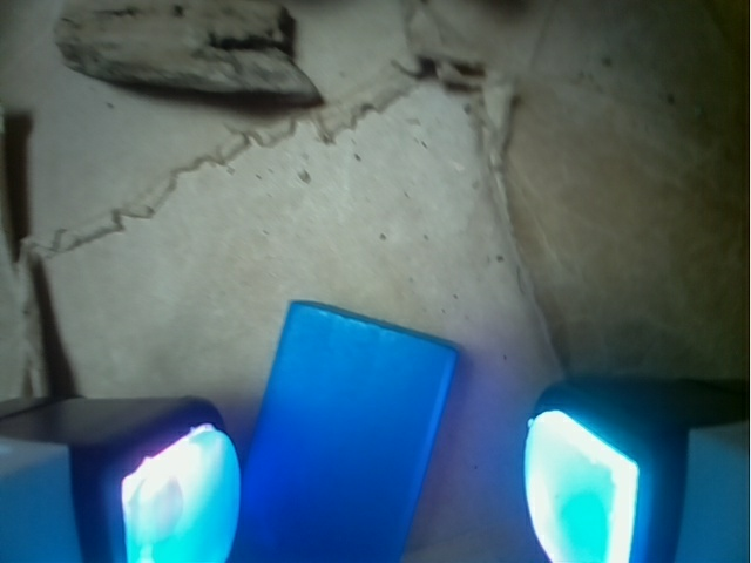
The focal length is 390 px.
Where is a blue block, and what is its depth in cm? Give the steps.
Position in the image: (346, 434)
Opposite edges: (256, 427), (424, 475)
Size in pixels = sqrt((424 - 256)^2 + (475 - 427)^2) = 175 px
Real size ≈ 3.1 cm
Depth = focal length * real size / size in pixels = 390 * 3.1 / 175 = 6.9 cm
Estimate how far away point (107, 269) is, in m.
0.087
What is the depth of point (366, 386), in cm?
6.5
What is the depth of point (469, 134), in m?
0.074
